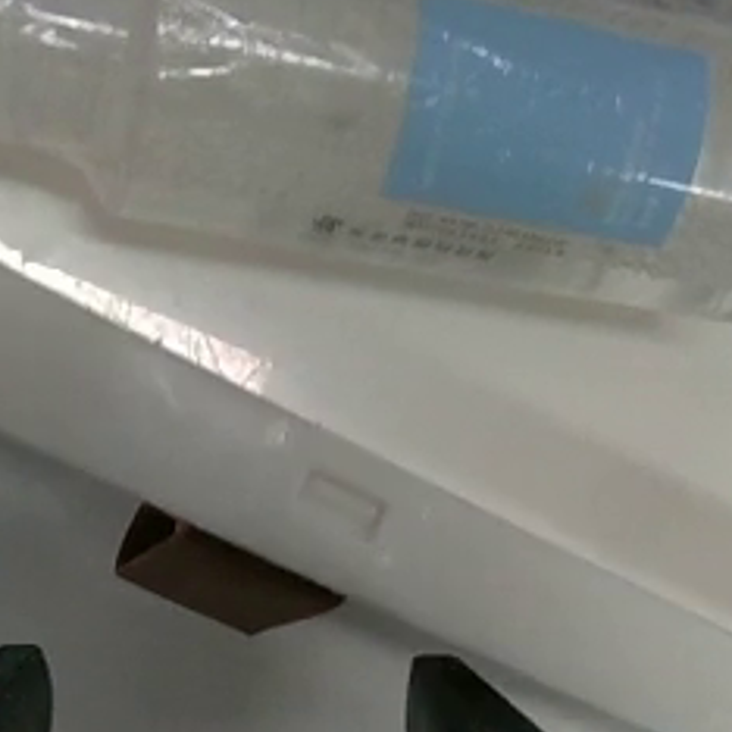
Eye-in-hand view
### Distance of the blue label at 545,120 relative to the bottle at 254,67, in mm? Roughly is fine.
Just about 36 mm.

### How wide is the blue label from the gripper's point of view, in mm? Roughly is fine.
I'd estimate 24 mm.

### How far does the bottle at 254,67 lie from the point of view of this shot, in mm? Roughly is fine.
146 mm.

